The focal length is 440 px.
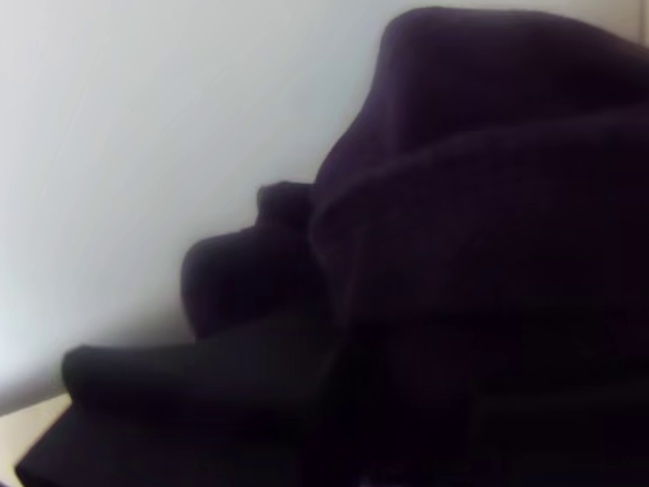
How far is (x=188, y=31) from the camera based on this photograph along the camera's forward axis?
0.312 meters

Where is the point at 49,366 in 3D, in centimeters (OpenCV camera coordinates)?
(-47.6, 22.5, 62.9)

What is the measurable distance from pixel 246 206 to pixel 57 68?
9.47 inches

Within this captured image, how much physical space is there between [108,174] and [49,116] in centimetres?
8.5

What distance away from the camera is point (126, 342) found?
0.607 metres

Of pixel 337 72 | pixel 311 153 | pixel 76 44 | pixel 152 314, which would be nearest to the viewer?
pixel 76 44

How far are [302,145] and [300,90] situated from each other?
0.061 meters

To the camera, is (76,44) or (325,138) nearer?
(76,44)

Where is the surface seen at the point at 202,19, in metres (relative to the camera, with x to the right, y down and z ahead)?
(-0.103, -0.170, 0.307)

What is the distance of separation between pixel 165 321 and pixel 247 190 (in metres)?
0.260

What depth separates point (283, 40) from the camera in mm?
335

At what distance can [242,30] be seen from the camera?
0.321 m

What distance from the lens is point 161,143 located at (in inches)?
15.12

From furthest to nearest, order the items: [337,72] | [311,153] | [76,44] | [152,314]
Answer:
[152,314] → [311,153] → [337,72] → [76,44]

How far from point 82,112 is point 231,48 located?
14.9 centimetres

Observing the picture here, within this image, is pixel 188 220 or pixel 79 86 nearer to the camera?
pixel 79 86

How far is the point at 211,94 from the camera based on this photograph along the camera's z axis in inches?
14.15

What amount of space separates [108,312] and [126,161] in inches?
10.29

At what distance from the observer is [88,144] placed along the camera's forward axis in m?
0.365

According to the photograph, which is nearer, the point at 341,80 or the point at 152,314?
the point at 341,80

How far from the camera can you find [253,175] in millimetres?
435

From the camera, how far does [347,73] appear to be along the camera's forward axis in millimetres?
370

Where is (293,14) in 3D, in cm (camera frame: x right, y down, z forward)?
(-3.0, -18.1, 32.0)
